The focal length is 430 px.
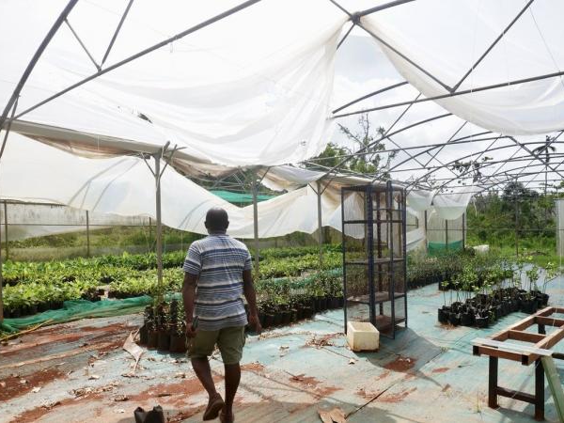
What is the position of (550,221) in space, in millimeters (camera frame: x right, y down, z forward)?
(12825, 473, 20205)

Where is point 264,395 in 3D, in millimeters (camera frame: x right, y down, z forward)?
(-160, 1694, 3932)

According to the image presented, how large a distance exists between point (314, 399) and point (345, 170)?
8932 millimetres

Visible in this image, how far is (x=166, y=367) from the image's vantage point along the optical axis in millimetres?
4752

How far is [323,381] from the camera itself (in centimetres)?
431

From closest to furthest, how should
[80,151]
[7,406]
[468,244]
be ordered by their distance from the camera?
[7,406] < [80,151] < [468,244]

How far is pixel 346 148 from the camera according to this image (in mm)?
27073

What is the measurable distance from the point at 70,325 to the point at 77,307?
3.30 feet

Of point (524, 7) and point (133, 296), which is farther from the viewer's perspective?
point (133, 296)

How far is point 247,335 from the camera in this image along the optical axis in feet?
19.8

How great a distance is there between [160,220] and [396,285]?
4.27 m

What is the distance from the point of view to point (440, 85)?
4707 mm

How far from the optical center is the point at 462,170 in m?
13.4

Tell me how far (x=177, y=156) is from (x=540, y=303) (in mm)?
7126

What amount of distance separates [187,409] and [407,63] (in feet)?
13.0

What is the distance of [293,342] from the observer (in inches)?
226

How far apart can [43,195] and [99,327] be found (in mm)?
3110

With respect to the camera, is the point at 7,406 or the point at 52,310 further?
the point at 52,310

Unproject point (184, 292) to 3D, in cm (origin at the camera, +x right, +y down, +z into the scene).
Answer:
(-70, 59, 309)

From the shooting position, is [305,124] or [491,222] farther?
[491,222]

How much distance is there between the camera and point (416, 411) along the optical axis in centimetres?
359

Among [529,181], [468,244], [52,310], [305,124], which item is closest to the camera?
[305,124]

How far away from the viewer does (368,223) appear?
5.60 metres
